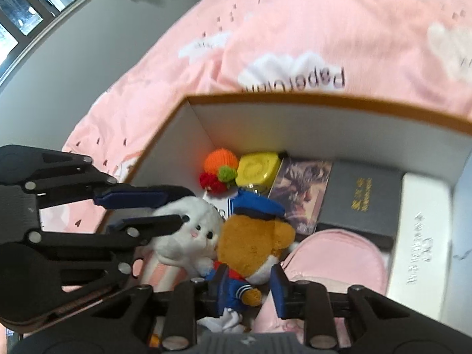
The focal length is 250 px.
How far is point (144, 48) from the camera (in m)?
1.267
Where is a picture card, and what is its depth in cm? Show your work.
Location: (303, 183)
Edges: (271, 186), (323, 200)
Size in the image = √((323 - 271)² + (200 - 186)²) = 54 px
Actual size ≈ 5.6 cm
Distance from the camera = focal length · actual size / size in the image = 250 · 5.6 / 54 = 25.9 cm
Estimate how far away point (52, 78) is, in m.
0.870
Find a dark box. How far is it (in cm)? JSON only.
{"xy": [361, 199], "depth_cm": 21.4}
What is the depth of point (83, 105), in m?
1.087
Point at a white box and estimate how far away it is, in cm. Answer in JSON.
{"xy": [418, 233], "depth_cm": 18.2}
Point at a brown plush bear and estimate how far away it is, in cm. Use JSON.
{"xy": [250, 239], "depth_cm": 20.2}
